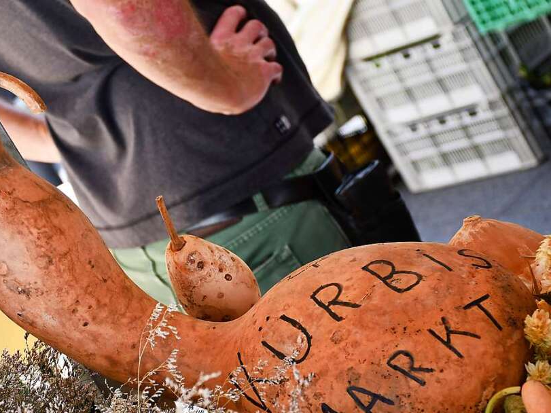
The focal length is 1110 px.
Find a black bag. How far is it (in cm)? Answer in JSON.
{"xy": [365, 204], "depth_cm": 187.9}
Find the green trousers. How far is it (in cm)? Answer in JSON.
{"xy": [251, 242], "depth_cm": 185.0}
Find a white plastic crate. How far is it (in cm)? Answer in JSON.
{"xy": [460, 147], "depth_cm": 359.9}
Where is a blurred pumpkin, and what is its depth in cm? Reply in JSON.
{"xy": [501, 244], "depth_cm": 129.7}
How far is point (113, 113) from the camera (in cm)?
180.5
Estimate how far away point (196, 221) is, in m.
1.808
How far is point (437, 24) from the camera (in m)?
3.267
